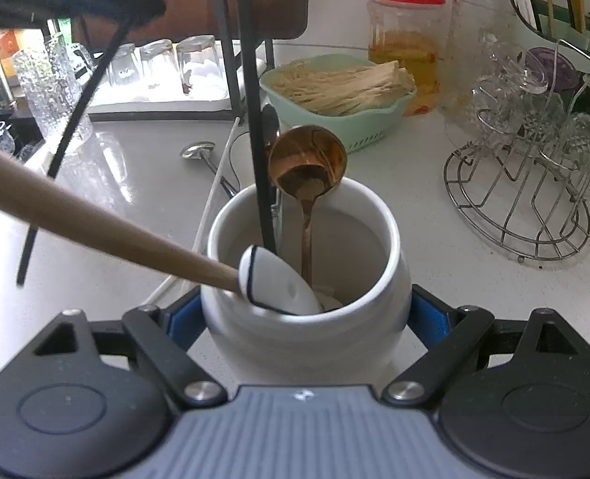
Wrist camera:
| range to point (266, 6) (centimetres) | 36.1 |
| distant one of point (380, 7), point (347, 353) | point (380, 7) |
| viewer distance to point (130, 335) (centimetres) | 7.6 |
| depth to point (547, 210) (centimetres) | 28.3 |
